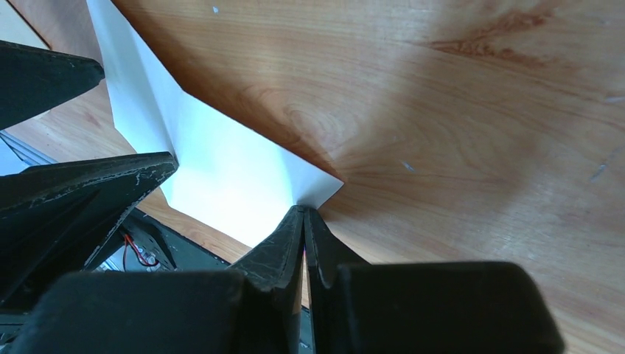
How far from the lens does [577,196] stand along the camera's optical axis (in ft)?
0.256

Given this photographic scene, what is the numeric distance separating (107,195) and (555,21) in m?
0.151

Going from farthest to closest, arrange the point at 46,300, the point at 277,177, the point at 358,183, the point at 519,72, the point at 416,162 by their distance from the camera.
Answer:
the point at 277,177, the point at 358,183, the point at 416,162, the point at 519,72, the point at 46,300

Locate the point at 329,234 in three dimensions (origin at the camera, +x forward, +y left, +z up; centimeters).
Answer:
(10.5, -0.7, -2.0)

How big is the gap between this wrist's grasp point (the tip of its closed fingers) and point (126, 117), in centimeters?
12.2

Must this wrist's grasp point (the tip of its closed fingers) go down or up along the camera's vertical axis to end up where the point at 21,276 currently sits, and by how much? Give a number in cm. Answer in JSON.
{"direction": "down", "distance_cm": 1.7}

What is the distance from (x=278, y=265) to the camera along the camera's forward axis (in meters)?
0.079

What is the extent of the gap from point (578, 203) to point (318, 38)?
0.081 metres

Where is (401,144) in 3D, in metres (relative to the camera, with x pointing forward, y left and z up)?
(0.098, -0.028, 0.009)

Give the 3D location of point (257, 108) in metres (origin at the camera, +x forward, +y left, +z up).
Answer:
(0.124, 0.020, 0.026)

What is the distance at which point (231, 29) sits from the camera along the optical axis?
4.16 inches

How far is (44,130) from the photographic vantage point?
0.335 meters

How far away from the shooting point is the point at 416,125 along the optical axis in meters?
0.090

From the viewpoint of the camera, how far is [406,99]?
3.44 inches

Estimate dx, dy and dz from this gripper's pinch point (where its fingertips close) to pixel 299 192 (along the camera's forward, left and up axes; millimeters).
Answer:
(-9, -2, 10)

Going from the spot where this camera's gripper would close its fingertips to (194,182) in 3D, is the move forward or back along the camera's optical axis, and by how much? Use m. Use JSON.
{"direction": "forward", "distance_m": 0.036}

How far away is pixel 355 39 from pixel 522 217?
6.9 cm

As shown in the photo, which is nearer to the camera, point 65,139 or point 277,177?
point 277,177

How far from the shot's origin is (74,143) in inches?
11.94

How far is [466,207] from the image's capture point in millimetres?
99

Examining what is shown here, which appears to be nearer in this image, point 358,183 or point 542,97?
point 542,97

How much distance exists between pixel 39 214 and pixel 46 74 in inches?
3.35

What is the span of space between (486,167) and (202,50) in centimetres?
10.6

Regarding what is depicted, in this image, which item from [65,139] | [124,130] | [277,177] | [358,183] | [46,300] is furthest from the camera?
[65,139]

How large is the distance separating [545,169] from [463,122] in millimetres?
23

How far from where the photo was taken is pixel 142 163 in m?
0.136
